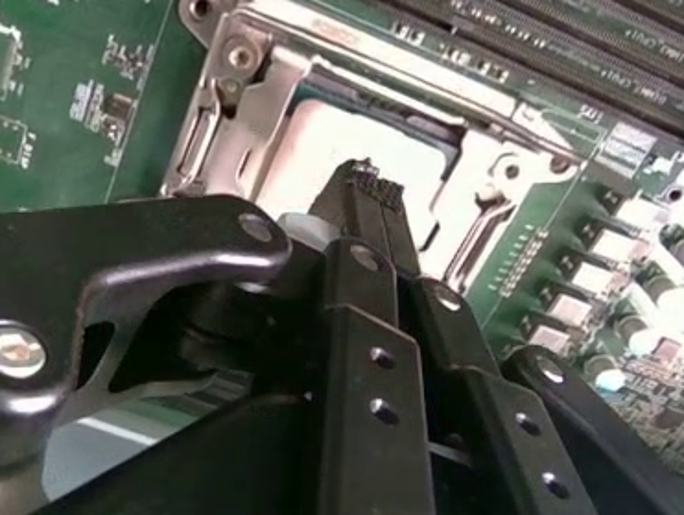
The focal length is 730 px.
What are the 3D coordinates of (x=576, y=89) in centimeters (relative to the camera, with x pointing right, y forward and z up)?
(5.4, 17.1, 3.9)

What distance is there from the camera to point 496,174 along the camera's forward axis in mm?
178

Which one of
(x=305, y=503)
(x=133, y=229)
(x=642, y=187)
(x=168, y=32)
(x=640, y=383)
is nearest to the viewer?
(x=305, y=503)

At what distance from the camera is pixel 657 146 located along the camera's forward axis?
0.183 metres

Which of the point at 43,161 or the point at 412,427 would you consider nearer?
the point at 412,427

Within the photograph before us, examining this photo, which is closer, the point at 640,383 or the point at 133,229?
the point at 133,229

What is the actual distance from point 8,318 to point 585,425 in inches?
3.31

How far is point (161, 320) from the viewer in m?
0.110

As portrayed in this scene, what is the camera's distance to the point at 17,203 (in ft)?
0.607

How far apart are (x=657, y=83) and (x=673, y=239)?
0.149ft

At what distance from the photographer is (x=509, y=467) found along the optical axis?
0.088 metres

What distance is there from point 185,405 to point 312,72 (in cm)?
10.5

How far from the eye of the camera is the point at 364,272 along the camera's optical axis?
121 mm

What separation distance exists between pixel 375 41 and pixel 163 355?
9.3 centimetres

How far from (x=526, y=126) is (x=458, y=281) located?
4.5cm

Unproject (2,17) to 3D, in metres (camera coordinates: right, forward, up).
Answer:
(-0.078, 0.163, 0.055)

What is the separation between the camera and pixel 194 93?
0.168 metres

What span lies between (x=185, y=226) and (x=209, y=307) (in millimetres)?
13

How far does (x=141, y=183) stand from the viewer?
0.601 ft

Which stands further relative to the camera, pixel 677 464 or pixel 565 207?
pixel 677 464

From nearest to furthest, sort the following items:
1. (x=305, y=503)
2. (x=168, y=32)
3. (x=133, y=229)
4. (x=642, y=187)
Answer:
(x=305, y=503), (x=133, y=229), (x=168, y=32), (x=642, y=187)

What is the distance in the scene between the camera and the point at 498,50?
167 millimetres

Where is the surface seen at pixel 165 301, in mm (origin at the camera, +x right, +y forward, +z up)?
(-27, 109, -7)
